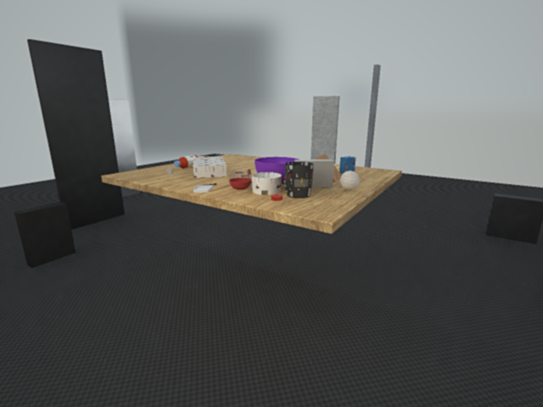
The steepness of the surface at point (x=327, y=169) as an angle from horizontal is 90 degrees.
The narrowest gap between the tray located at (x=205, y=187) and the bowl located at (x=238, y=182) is 0.07 metres.
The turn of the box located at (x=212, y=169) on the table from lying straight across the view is 77 degrees.
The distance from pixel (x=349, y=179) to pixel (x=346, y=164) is 0.27 metres.
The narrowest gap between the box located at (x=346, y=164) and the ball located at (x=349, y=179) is 0.20 metres.
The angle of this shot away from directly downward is 73 degrees.
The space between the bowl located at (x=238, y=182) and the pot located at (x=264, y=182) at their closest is 0.01 metres.
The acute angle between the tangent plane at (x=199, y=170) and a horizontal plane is 90 degrees.
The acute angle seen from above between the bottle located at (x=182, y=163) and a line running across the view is 58 degrees.
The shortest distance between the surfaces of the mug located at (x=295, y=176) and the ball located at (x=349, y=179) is 0.14 metres.
